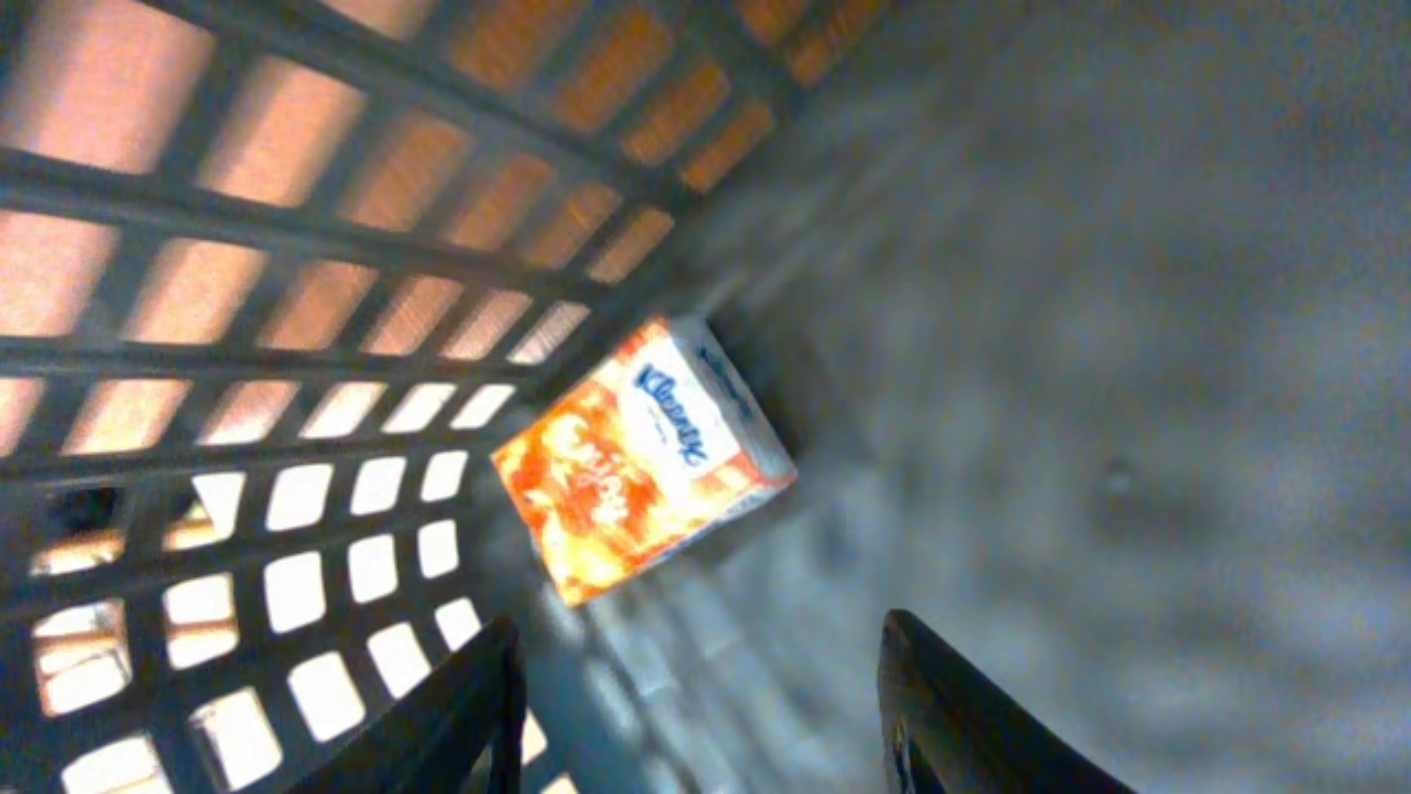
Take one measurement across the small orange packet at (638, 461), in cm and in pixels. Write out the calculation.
Physical size: about 5.1 cm
Edge pixels: (590, 376), (684, 543)
Apparent size = sqrt((684 - 590)^2 + (543 - 376)^2) = 192 px
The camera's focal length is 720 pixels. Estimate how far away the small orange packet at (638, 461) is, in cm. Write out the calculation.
Depth = focal length * physical size / apparent size = 720 * 5.1 / 192 = 19.1 cm
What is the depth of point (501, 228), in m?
0.156
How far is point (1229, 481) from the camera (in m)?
0.154
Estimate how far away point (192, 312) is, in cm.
12.9
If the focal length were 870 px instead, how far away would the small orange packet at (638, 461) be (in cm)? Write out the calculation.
Depth = focal length * physical size / apparent size = 870 * 5.1 / 192 = 23.1 cm
